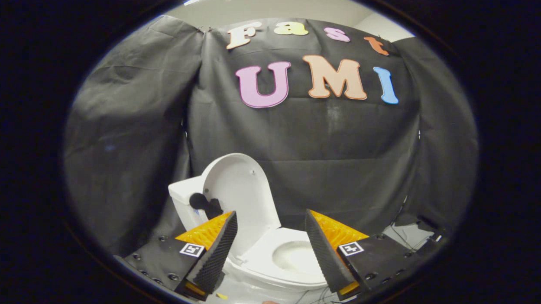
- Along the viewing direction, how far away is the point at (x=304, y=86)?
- Maybe 61.9cm.
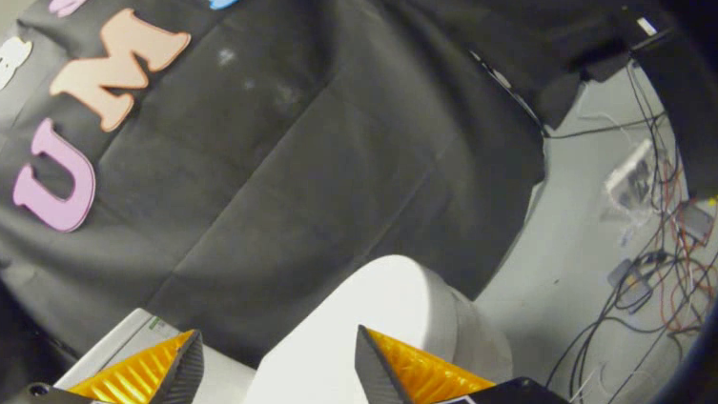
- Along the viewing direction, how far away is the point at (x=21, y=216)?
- Maybe 49.3cm.
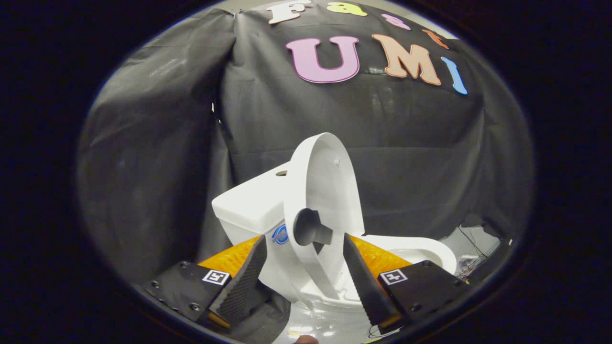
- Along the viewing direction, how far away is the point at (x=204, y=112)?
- Maybe 42.8cm.
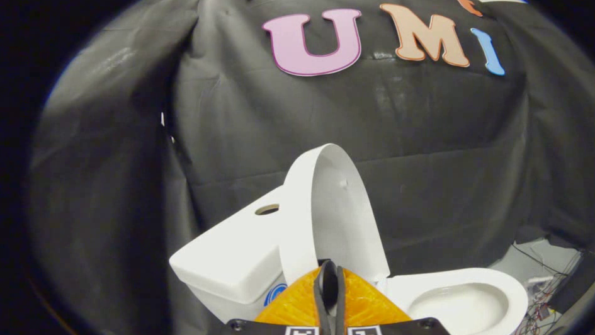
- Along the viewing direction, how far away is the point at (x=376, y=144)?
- Maybe 56.7cm.
